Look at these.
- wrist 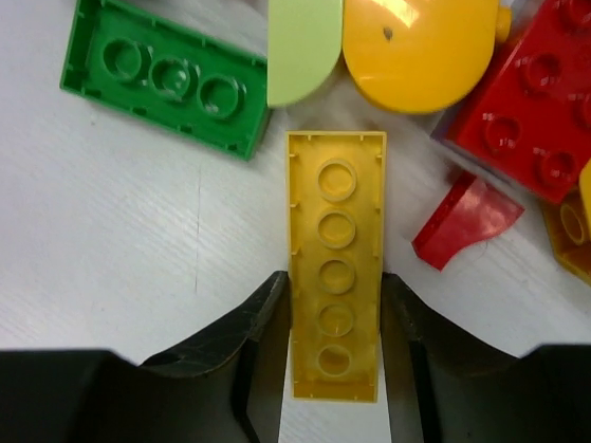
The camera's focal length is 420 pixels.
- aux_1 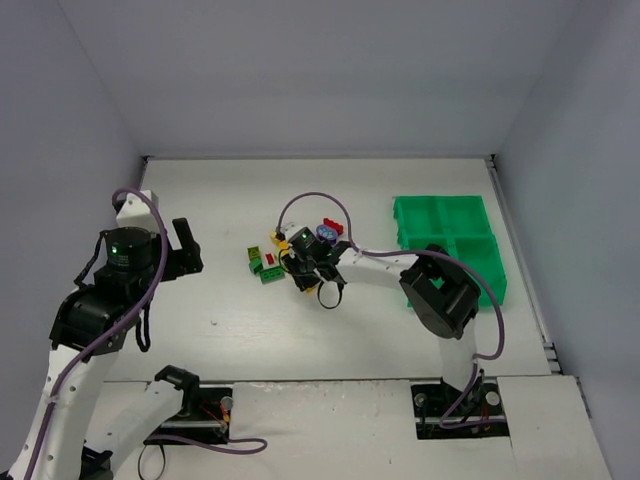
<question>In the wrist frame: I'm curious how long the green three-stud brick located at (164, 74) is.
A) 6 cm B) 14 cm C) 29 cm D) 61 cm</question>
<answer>A)</answer>
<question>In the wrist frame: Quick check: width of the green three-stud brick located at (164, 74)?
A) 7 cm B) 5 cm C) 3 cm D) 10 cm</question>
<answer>C)</answer>
